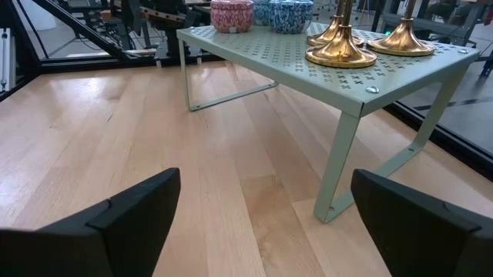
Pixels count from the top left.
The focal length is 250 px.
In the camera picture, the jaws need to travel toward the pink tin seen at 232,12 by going up.
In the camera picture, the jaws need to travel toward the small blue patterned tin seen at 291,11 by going up.
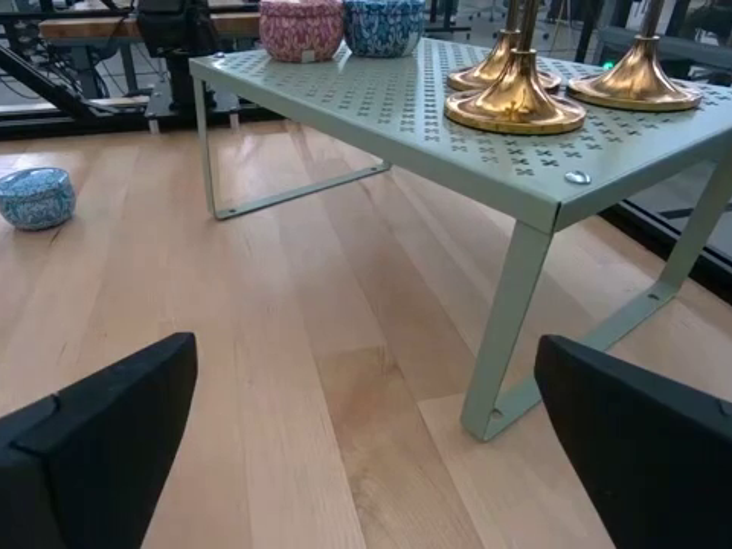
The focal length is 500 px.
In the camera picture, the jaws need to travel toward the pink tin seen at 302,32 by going up.
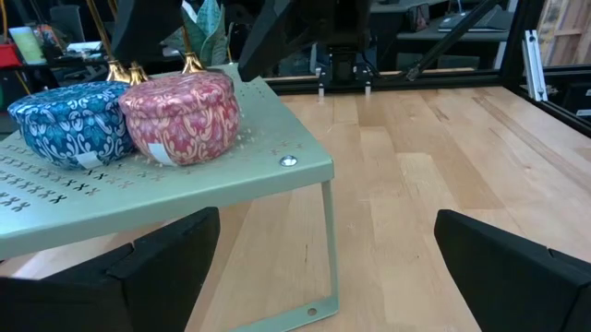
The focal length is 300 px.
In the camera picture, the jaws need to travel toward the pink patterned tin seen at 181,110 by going up.
